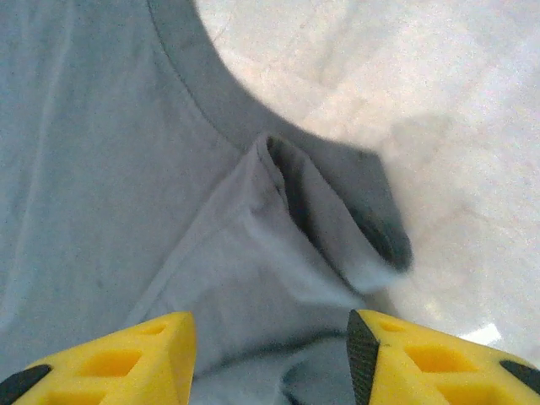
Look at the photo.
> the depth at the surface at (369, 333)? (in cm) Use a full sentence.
Looking through the camera, the surface at (369, 333) is about 7.6 cm away.
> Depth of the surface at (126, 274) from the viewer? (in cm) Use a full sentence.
The surface at (126, 274) appears at a camera distance of 22.4 cm.
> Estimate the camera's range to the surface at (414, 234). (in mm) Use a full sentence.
The distance between the lens and the surface at (414, 234) is 148 mm.
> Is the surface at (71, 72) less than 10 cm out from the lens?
No
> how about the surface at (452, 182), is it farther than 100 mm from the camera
Yes
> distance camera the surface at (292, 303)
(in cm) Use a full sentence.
In this image, the depth of the surface at (292, 303) is roughly 17.3 cm.
